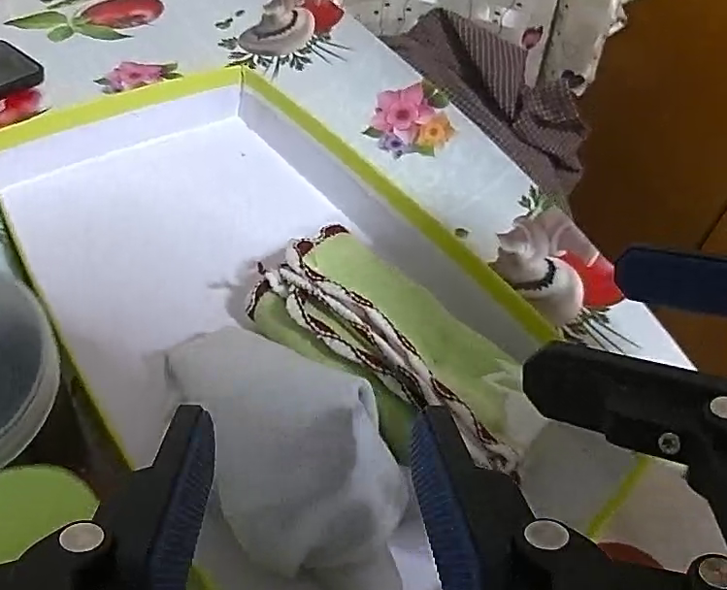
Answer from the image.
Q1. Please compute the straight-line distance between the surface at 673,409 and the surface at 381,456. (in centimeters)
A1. Around 8.0cm, point to point.

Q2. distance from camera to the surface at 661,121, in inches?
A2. Roughly 33.6in.

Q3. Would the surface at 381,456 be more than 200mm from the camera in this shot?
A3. no

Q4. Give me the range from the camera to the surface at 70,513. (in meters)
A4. Somewhere near 0.116m.

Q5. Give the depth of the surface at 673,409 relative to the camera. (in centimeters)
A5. Around 10.5cm.

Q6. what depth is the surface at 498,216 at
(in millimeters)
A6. Estimated at 310mm.

